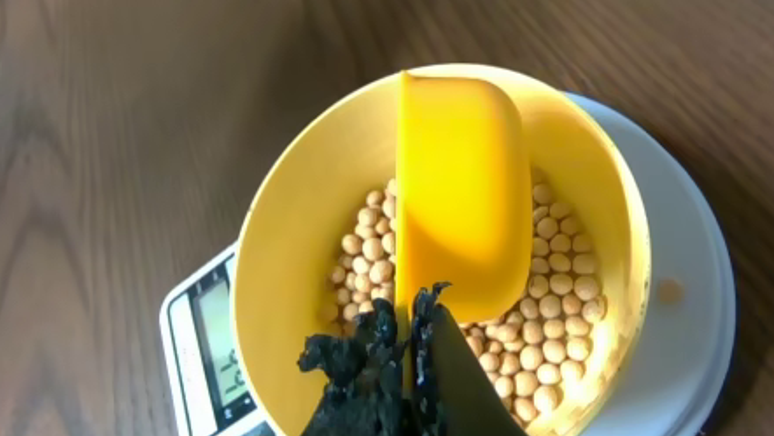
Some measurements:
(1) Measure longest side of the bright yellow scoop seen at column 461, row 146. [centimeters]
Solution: 5.8
